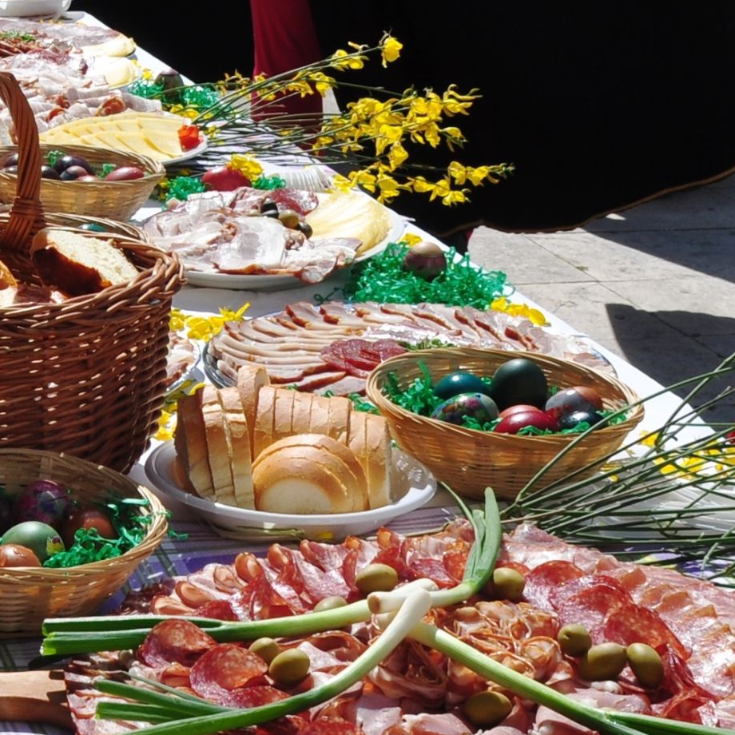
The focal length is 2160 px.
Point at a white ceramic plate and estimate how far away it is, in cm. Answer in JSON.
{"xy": [307, 526], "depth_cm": 180.1}
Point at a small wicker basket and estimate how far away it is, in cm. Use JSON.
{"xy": [6, 587], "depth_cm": 161.2}
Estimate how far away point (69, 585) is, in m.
1.62
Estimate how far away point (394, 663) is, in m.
1.58
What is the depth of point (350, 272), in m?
2.46
